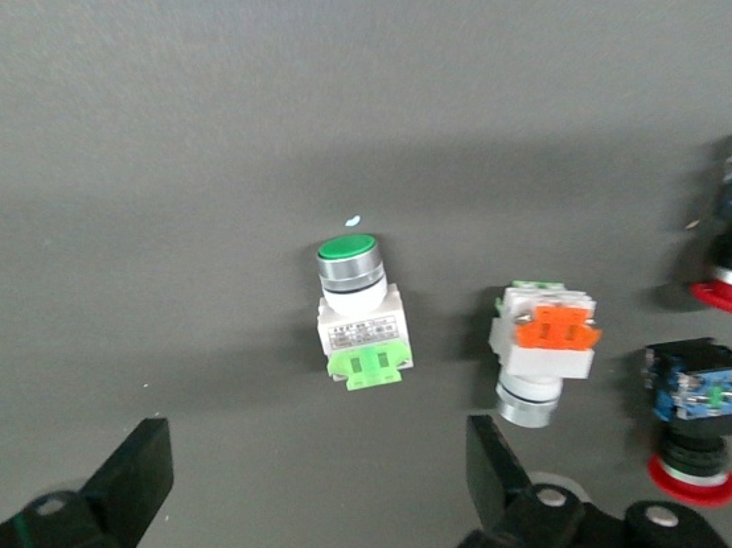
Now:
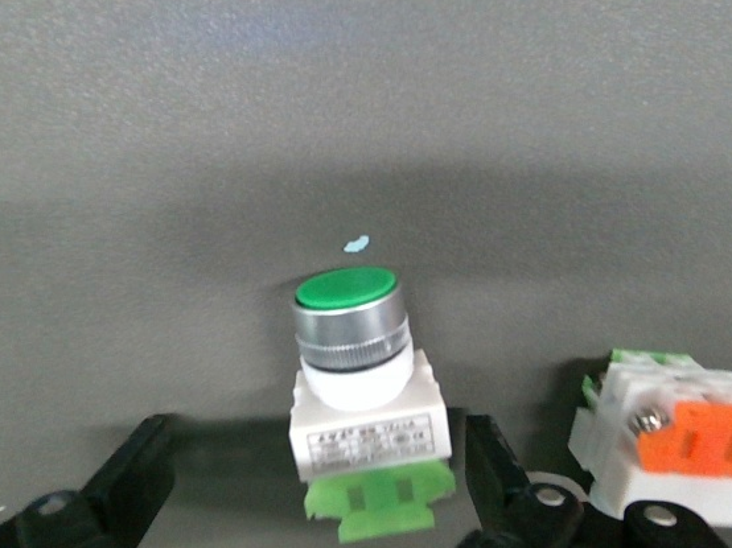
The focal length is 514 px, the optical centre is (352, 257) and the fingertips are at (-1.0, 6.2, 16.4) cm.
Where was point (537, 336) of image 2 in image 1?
[465, 273]
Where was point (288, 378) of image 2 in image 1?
[316, 301]
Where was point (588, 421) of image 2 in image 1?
[498, 325]
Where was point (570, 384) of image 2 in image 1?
[487, 303]
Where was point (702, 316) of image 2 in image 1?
[568, 259]
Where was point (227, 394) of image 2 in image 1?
[279, 312]
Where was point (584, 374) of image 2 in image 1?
[496, 296]
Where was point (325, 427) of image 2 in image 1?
[337, 324]
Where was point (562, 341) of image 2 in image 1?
[482, 276]
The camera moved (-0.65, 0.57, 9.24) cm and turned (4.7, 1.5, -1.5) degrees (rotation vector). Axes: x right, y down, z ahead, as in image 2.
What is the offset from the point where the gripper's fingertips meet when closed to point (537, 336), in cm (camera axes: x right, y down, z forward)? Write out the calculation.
In image 1: (465, 273)
Lens distortion: small
With the camera's turn undone = (465, 273) rotated by (-4.7, -1.5, 1.5) degrees = (451, 318)
Shift in x = 451 - 537 = -86 px
Pixels from centre = 451 - 352 = 99 px
Depth = (focal length * move right - pixels from centre * move ahead) / shift = (514 * (-0.65) - 99 * 9.24) / (-86) = (-334.1 - 914.76) / (-86) = -1248.86 / (-86) = 14.5 cm
Right of the camera = (x - centre x) * depth / focal length = (537 - 352) * 14.5 / 514 = 5.2 cm
Down from the camera = (y - centre y) * depth / focal length = (336 - 257) * 14.5 / 514 = 2.2 cm
From the fingertips = (right, down, depth) - fingertips = (5.2, 2.2, 14.5) - (-1.0, 6.2, 16.4) = (6.2, -4.0, -1.9) cm
Between the fingers? no
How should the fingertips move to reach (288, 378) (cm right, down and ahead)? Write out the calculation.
In image 1: (316, 301)
Lens distortion: small
With the camera's turn undone = (316, 301) rotated by (-4.7, -1.5, 1.5) degrees = (300, 343)
Shift in y = 343 - 378 = -35 px
Pixels from centre = 343 - 257 = 86 px
Depth = (focal length * move down - pixels from centre * move ahead) / shift = (514 * 0.57 - 86 * 9.24) / (-35) = (292.98 - 794.64) / (-35) = -501.66 / (-35) = 14.3 cm
Right of the camera = (x - centre x) * depth / focal length = (288 - 352) * 14.3 / 514 = -1.8 cm
Down from the camera = (y - centre y) * depth / focal length = (378 - 257) * 14.3 / 514 = 3.4 cm
From the fingertips = (right, down, depth) - fingertips = (-1.8, 3.4, 14.3) - (-1.0, 6.2, 16.4) = (-0.8, -2.8, -2.1) cm
Between the fingers? no
